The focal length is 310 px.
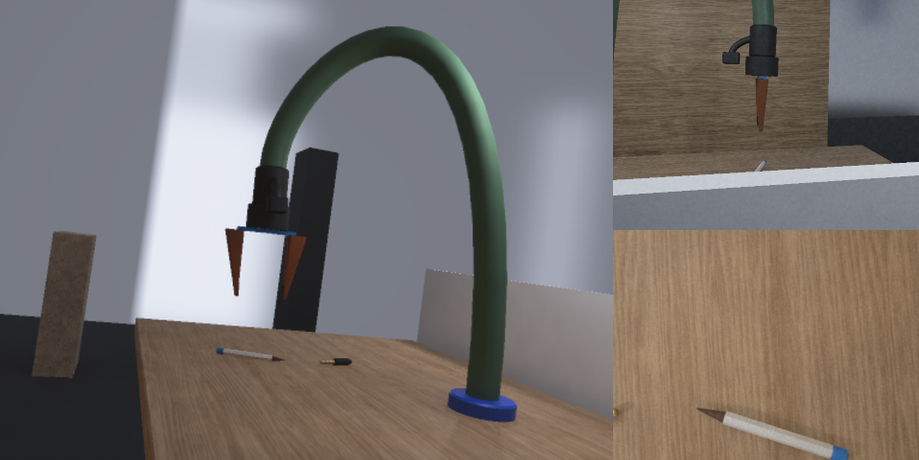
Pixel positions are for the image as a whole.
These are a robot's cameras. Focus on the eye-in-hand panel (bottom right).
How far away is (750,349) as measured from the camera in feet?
0.780

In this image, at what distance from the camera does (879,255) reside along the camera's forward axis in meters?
0.239

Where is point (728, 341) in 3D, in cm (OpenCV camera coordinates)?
(-2.9, -0.3, 23.8)

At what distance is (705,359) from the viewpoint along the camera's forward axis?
0.781 feet

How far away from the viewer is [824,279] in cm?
23.9

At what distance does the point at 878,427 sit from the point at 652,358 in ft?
0.583

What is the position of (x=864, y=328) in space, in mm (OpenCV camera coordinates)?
(73, -12, 237)

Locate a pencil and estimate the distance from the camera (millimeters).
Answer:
[779, 434], 226 millimeters

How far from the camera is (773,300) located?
0.239m

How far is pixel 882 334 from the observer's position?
23.7 centimetres

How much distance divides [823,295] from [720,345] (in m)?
0.086

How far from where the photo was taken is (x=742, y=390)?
23.7 cm

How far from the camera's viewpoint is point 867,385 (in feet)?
0.773
